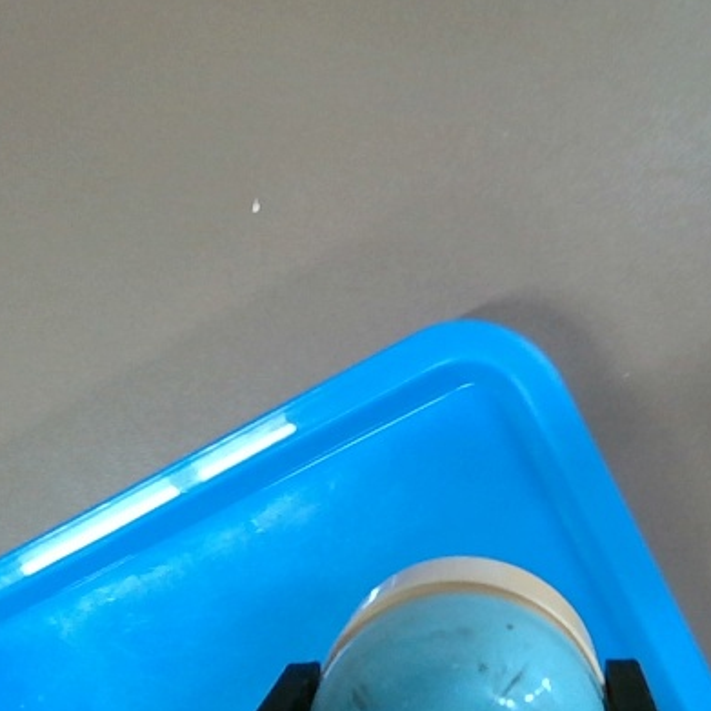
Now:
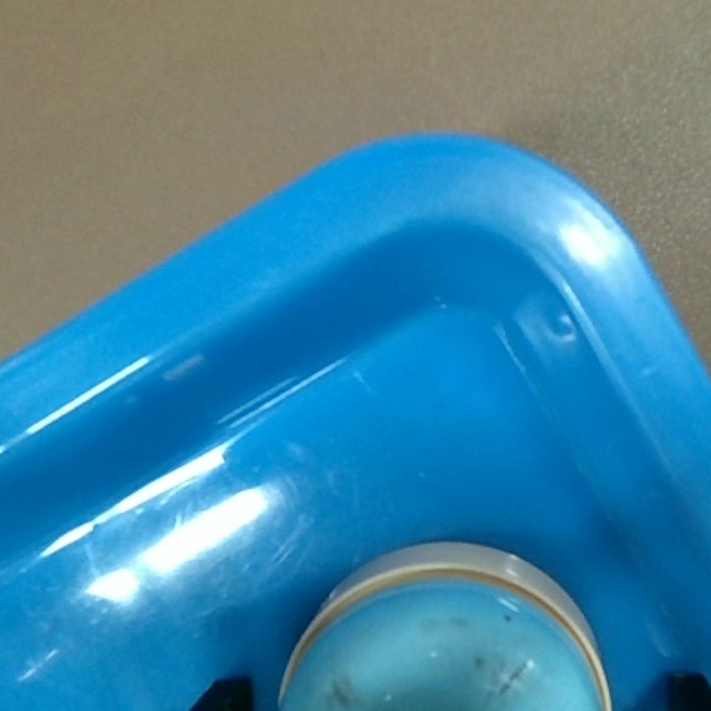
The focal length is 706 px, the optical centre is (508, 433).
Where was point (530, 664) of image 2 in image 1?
moved
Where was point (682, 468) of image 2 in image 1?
[583, 481]
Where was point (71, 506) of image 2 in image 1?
[288, 473]
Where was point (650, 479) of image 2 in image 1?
[570, 485]
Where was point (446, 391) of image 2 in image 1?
[479, 429]
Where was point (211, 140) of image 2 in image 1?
[367, 292]
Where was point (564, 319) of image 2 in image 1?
[534, 409]
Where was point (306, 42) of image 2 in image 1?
[419, 246]
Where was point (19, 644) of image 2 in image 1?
[255, 539]
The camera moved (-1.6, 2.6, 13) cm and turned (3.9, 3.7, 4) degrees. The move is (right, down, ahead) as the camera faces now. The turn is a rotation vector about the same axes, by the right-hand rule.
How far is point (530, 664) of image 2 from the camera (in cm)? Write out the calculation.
Match in image 1: it moved, so can't triangulate
Estimated depth ≈ 11.7 cm
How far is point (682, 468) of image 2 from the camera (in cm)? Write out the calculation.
Match in image 1: (583, 481)
Lens distortion: small
With the camera's turn undone = (583, 481) rotated by (-3.9, -3.7, -4) degrees = (542, 525)
Shift in x = 542 − 682 = -140 px
Pixels from centre = 542 − 508 = 34 px
Depth = (focal length × move right − pixels from centre × move ahead) ÷ shift = (706 × (-1.6) − 34 × 13) ÷ (-140) = (-1129.6 − 442) ÷ (-140) = -1571.6 ÷ (-140) = 11.2 cm
